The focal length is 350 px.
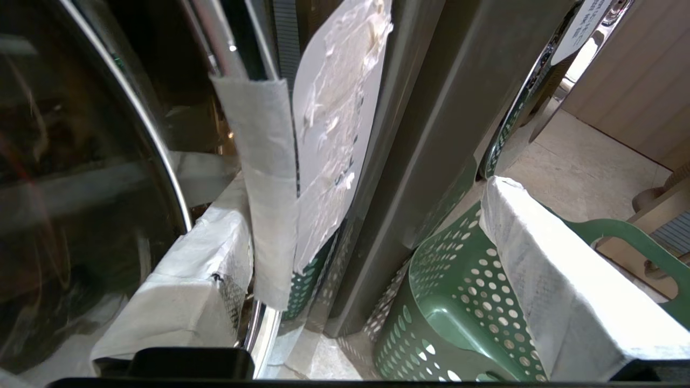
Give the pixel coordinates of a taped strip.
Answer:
[267,188]

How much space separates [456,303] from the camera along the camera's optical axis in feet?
2.024

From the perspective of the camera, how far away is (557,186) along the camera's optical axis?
3.491 feet

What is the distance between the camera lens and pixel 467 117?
248 millimetres

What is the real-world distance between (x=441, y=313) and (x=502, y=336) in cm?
10.6

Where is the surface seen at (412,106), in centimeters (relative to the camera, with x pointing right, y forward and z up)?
(4.2, 22.1, 5.8)

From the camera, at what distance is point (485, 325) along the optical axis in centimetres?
59.4

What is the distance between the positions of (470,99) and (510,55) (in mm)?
34

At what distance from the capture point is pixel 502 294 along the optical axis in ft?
1.800

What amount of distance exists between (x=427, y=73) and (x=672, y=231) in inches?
31.50

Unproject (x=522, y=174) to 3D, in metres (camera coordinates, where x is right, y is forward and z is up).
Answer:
(0.546, 1.089, 0.076)

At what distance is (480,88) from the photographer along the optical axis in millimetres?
226

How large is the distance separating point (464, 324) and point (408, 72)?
54.4 cm

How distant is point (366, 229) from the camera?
0.320m
